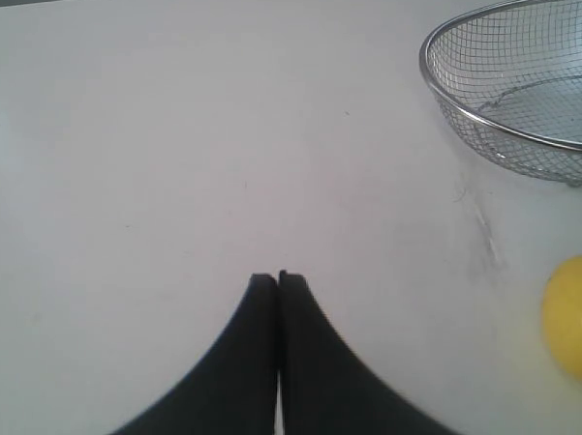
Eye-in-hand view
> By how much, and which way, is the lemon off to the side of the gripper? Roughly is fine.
right 13 centimeters
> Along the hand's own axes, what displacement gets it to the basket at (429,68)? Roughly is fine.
right 12 centimeters / up 3 centimeters / forward 26 centimeters
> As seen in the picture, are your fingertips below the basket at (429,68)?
yes
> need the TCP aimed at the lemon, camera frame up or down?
down
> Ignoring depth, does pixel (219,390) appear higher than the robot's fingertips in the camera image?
no
